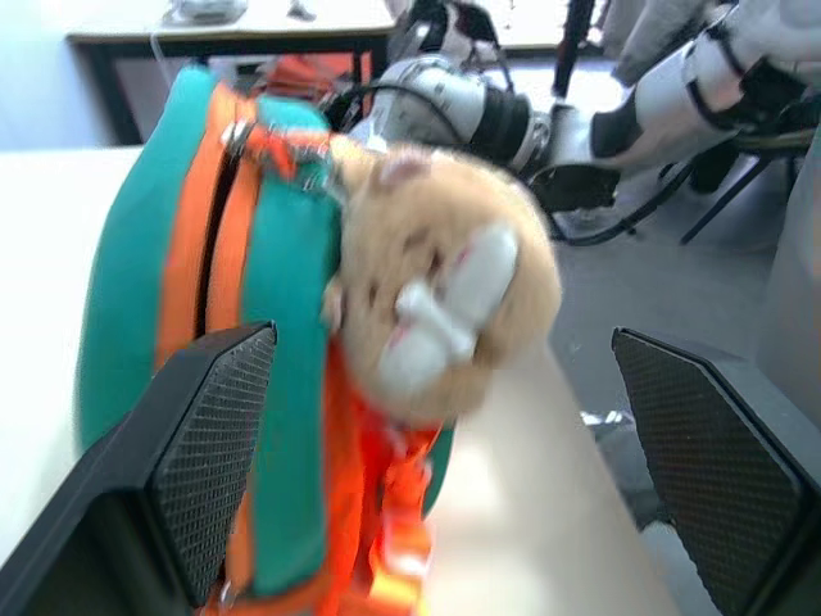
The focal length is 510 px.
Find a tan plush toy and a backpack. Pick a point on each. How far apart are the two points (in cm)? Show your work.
Tan plush toy: pixel (443, 288), depth ≈ 15.6 cm
Backpack: pixel (218, 240), depth ≈ 15.3 cm
Gap across the image ≈ 7.0 cm
Depth gap = 15.6 − 15.3 = 0.3 cm
Total distance = √(gap across the image² + depth gap²) = √(7.0² + 0.3²) = 7.0 cm
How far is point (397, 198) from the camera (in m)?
0.16
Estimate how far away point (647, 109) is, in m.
0.33
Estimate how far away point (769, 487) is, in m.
0.06
